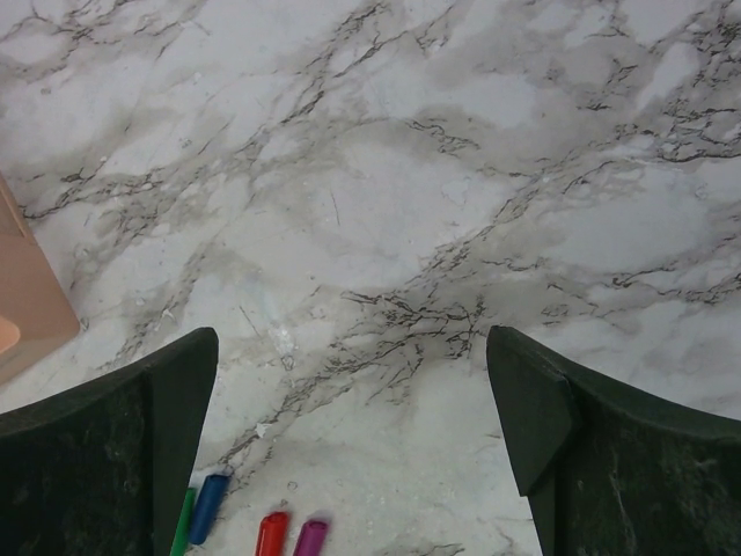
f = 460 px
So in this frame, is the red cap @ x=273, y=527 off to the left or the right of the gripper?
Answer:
left
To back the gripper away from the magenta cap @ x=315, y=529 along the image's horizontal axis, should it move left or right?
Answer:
right
